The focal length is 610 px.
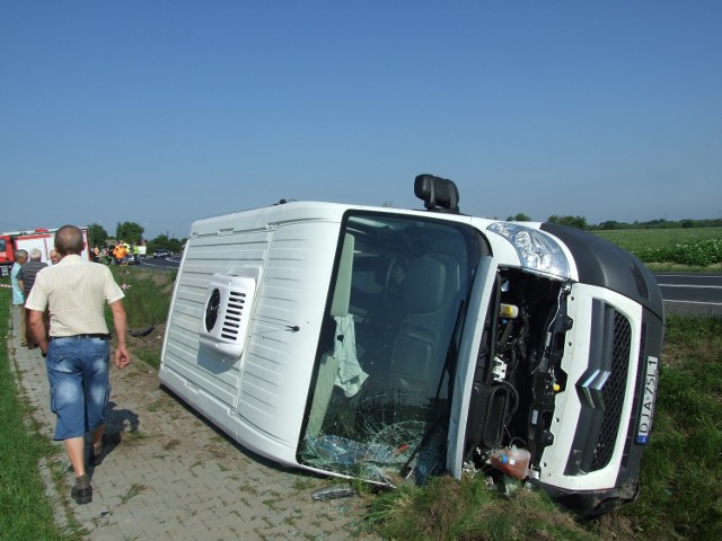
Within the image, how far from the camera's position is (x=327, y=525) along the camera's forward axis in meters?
3.64

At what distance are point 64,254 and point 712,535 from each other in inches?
187

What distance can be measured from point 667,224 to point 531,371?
6870 cm

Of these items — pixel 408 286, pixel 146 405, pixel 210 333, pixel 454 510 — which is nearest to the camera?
pixel 454 510

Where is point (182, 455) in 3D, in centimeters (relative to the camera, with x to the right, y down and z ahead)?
(-145, 150, 495)

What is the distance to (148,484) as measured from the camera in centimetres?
438

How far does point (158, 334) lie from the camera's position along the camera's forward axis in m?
10.6

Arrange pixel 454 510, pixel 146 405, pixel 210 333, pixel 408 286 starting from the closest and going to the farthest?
pixel 454 510 → pixel 408 286 → pixel 210 333 → pixel 146 405

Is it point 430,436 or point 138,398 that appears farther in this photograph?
point 138,398

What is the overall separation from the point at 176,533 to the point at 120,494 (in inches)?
32.4

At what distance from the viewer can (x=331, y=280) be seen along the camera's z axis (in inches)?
160

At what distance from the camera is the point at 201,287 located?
5.90 metres

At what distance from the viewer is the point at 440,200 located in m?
5.46

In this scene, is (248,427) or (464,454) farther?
(248,427)

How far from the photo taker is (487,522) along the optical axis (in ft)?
10.7

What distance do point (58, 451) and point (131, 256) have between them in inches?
1828

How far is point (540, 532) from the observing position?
311 centimetres

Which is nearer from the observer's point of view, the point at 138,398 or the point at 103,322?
the point at 103,322

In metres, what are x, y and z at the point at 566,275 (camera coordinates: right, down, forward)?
(1.27, 0.03, 3.76)

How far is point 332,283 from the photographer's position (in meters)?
4.06

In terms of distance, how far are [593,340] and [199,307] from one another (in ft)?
11.9

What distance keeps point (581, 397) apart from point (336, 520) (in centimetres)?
164

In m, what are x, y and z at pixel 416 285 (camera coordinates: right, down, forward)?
(0.37, 0.10, 4.00)
